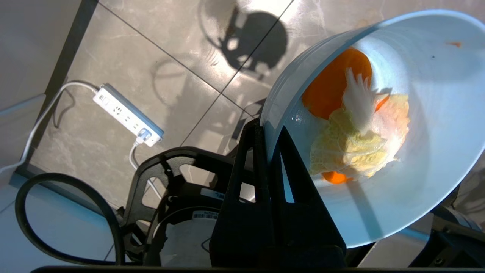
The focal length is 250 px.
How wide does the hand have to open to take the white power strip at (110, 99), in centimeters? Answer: About 6 centimeters
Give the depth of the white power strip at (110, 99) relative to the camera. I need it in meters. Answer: About 0.67 meters
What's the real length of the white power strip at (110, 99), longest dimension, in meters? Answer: About 0.21 meters
